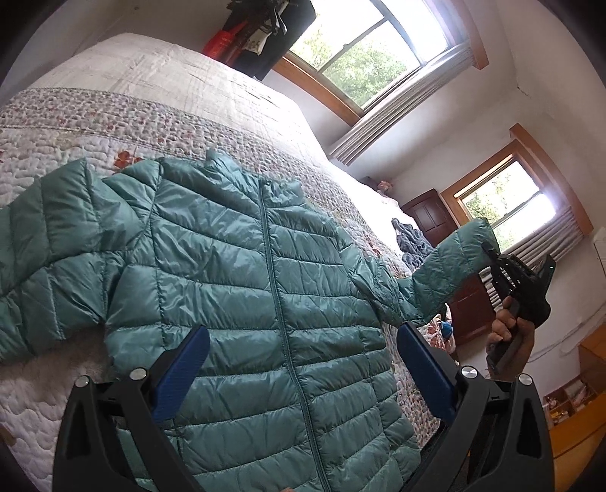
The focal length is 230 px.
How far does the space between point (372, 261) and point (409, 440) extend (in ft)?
1.271

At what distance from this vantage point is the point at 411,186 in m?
2.726

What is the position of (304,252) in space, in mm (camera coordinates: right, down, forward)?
(2, -9, 379)

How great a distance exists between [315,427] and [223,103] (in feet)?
2.384

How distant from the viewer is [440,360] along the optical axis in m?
0.078

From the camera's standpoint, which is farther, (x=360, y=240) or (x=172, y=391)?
(x=360, y=240)

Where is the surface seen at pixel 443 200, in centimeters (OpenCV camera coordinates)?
(169.5, -68.5, 237.5)

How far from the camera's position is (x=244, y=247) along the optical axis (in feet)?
0.993

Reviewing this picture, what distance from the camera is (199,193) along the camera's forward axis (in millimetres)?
280

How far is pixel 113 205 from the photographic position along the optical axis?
0.160 meters

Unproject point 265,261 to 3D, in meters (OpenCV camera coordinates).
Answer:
(-0.050, 0.005, 0.314)

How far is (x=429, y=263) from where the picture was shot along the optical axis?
17.40 inches

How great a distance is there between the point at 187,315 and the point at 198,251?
3.04 inches

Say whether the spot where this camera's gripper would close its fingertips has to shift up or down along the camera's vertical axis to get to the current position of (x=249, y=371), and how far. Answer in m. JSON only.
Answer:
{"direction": "down", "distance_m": 0.078}

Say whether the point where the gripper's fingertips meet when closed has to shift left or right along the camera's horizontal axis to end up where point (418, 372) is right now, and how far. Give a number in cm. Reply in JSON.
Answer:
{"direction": "right", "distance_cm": 5.4}

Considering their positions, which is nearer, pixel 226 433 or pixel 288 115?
pixel 226 433

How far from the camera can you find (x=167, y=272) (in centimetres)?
20.6

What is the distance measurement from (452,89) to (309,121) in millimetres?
1705

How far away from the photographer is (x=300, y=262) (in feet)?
1.179

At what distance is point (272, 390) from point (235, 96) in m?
0.763

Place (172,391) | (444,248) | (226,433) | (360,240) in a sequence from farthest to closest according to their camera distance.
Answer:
(360,240) → (444,248) → (226,433) → (172,391)

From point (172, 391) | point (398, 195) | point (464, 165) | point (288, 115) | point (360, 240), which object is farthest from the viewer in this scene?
point (398, 195)

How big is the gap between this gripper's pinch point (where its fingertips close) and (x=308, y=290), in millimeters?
208

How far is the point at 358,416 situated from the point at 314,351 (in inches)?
4.85

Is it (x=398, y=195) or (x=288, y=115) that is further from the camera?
(x=398, y=195)

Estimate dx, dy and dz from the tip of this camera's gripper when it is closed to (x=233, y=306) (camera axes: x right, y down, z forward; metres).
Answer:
(-0.075, 0.018, 0.111)

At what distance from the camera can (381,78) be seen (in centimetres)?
168.5
